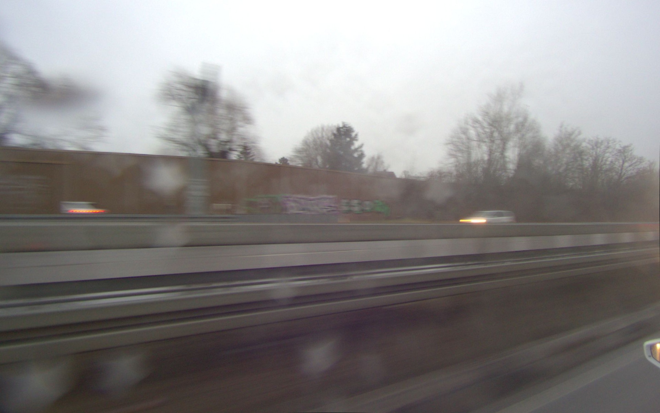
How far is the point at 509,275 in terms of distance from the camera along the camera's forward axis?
4663 mm

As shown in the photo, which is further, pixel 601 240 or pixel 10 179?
pixel 10 179

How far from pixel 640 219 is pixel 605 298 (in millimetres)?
3460

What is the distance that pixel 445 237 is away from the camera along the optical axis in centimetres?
431

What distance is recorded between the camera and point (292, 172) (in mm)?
30732

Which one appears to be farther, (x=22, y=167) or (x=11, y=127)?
(x=11, y=127)

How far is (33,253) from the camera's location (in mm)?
2249

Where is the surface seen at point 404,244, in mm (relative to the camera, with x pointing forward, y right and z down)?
(4091, 875, 412)

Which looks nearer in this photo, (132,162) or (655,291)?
(655,291)

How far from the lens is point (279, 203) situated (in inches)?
1187

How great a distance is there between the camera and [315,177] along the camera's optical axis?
32297 millimetres

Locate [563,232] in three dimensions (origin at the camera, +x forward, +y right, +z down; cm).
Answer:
(576, 393, 38)

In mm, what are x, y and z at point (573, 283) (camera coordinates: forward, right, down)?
(6398, 4563, 1348)

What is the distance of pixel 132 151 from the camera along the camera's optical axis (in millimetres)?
25700

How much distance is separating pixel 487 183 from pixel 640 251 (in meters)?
35.7

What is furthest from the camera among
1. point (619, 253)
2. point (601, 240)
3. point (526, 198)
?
point (526, 198)

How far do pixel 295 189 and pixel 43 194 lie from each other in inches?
733

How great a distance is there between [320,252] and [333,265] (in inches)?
26.0

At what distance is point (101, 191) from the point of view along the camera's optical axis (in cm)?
2543

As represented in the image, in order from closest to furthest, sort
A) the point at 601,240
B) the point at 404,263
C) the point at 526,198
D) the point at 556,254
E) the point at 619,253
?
1. the point at 404,263
2. the point at 556,254
3. the point at 619,253
4. the point at 601,240
5. the point at 526,198

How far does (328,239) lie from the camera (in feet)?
11.3

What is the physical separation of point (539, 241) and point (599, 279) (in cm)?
236

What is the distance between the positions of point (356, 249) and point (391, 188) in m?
35.5
